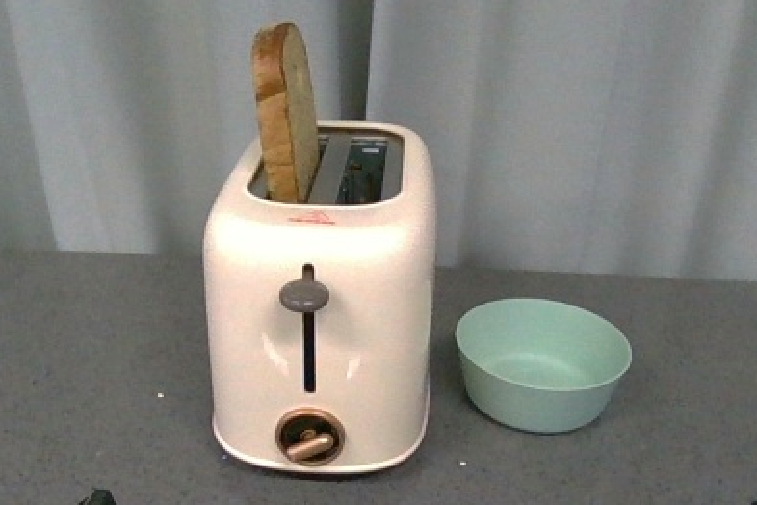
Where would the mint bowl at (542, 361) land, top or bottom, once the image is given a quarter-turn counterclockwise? Top.
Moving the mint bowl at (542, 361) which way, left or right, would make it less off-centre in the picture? Left.
